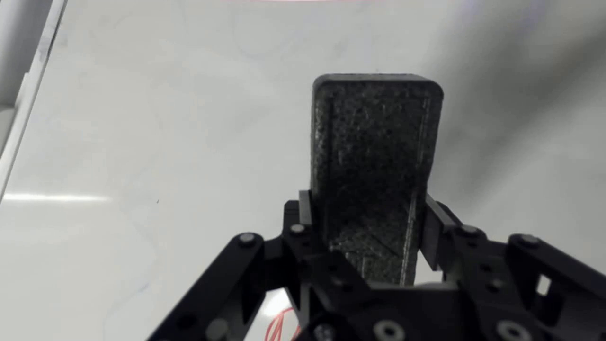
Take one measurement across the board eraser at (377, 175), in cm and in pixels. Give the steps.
Physical size ≈ 5.1 cm
Edge pixels: (311, 166), (426, 183)
Size in pixels = √((426 - 311)² + (183 - 166)²) = 116 px
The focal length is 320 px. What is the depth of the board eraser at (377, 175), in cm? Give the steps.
Distance from the camera = focal length × physical size / size in pixels = 320 × 5.1 / 116 = 14.1 cm
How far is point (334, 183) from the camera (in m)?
0.143
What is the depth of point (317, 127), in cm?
13.6
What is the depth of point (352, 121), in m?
0.134
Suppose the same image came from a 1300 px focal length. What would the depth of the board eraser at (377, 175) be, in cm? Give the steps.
Distance from the camera = focal length × physical size / size in pixels = 1300 × 5.1 / 116 = 57.2 cm
